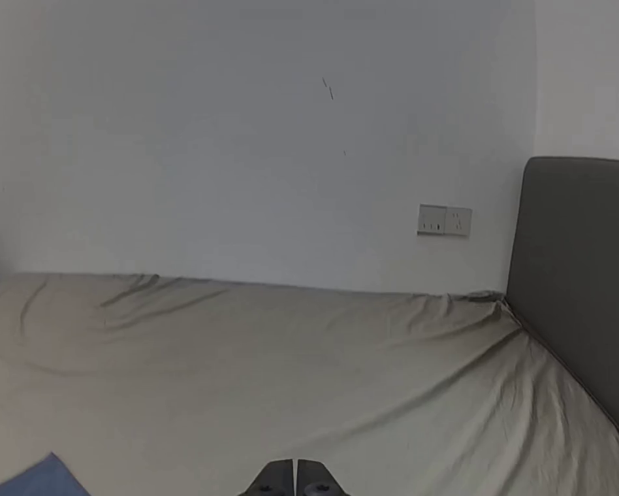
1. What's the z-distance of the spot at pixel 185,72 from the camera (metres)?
1.115
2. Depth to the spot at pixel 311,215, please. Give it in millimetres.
1190
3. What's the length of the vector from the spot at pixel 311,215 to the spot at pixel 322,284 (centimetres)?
23.5
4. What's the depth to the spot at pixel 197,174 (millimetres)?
1189
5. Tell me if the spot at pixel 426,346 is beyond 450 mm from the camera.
Yes
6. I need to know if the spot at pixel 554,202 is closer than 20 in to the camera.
No
